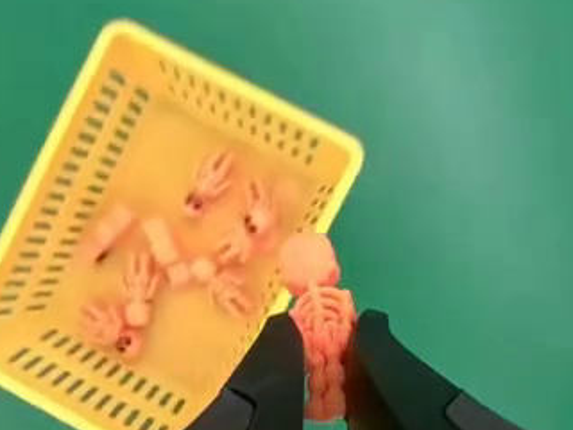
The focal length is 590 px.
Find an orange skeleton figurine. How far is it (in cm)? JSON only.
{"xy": [212, 176], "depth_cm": 26.4}
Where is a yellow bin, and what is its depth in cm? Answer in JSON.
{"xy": [160, 108], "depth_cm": 27.1}
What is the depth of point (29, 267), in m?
0.252
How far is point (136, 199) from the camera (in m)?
0.273
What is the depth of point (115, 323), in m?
0.271
